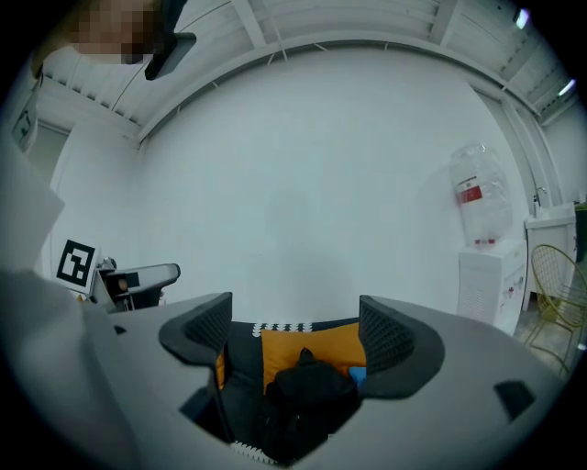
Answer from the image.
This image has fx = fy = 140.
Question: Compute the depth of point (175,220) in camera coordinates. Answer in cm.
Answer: 85.2cm

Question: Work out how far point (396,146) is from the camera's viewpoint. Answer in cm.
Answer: 55.2cm

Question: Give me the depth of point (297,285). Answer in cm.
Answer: 63.2cm

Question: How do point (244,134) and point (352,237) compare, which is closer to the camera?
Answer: Point (352,237)

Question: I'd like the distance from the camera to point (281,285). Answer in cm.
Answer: 64.9cm

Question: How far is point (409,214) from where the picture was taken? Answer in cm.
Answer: 53.4cm

